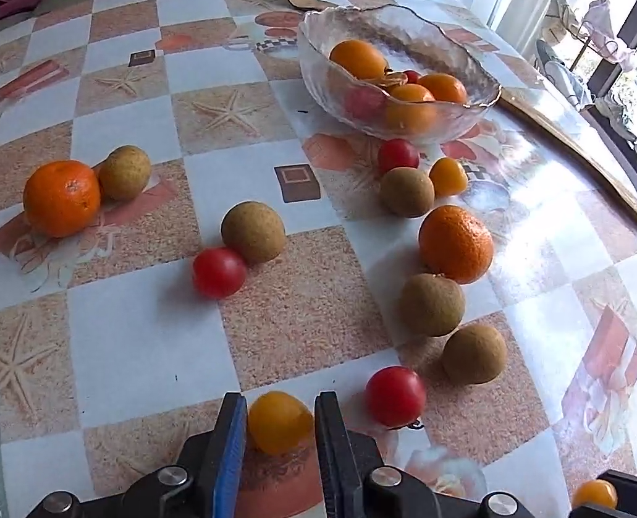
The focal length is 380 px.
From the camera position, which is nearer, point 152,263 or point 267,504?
point 267,504

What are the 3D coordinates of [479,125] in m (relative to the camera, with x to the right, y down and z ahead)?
(0.121, -0.102, 0.258)

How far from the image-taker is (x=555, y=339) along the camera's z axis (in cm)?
17.3

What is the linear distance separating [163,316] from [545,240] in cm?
21.9

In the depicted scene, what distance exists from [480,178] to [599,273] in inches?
4.15

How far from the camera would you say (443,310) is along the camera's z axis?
145 mm

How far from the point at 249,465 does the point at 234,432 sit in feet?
0.129

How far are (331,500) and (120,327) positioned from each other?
0.111 metres

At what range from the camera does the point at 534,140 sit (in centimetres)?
26.9

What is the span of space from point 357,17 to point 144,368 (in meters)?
0.261

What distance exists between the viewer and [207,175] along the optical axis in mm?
187

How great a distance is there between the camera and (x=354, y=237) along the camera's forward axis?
18.1 cm

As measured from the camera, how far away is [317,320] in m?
0.156

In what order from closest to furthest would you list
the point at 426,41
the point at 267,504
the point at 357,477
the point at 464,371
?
the point at 357,477 → the point at 267,504 → the point at 464,371 → the point at 426,41

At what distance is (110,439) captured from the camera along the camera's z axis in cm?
11.5

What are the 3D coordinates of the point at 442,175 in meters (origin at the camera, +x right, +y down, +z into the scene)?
(0.067, -0.046, 0.196)

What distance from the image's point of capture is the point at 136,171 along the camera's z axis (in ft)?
0.519

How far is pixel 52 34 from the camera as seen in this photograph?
255mm

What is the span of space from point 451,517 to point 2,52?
18.37 inches

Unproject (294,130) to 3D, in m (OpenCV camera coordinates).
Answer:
(-0.013, -0.076, 0.215)

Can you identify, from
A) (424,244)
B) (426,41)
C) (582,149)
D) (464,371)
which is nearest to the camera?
(464,371)

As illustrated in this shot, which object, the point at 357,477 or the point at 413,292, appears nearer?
the point at 357,477
